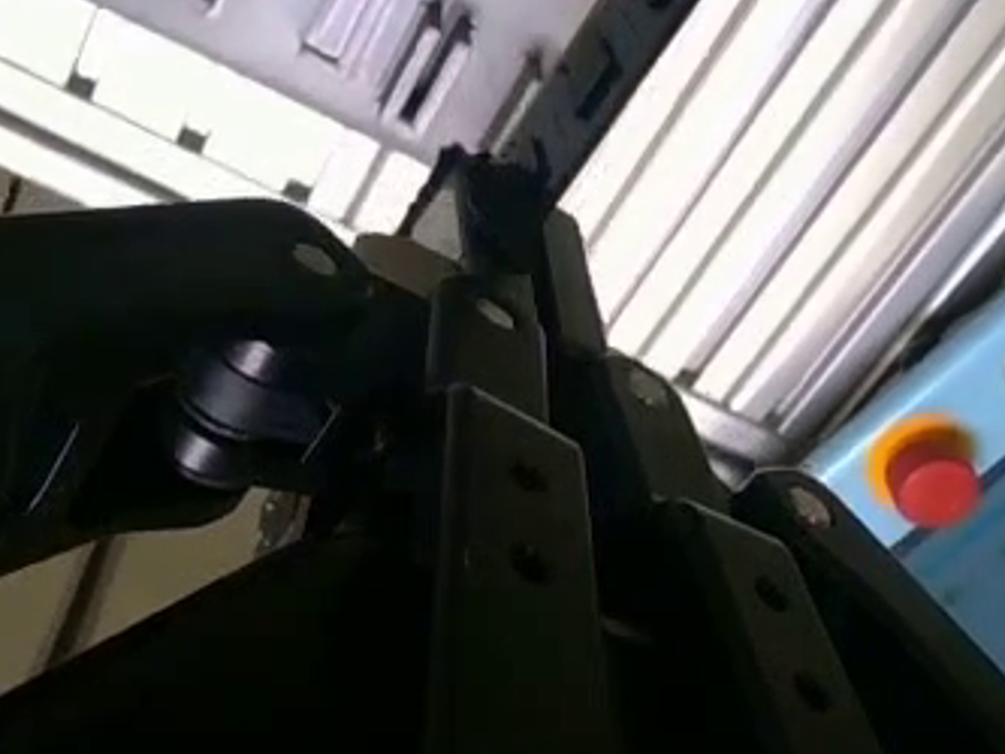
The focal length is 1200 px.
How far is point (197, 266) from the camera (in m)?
0.10
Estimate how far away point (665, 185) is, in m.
0.41
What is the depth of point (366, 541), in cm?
9.0
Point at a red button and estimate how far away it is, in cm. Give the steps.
Location: (931, 478)
Opposite edges: (912, 442), (952, 523)
Size in pixels = sqrt((952 - 912)^2 + (523 - 442)^2) = 90 px
True size: about 3.1 cm
Depth = focal length * true size / size in pixels = 1200 * 3.1 / 90 = 41.3 cm
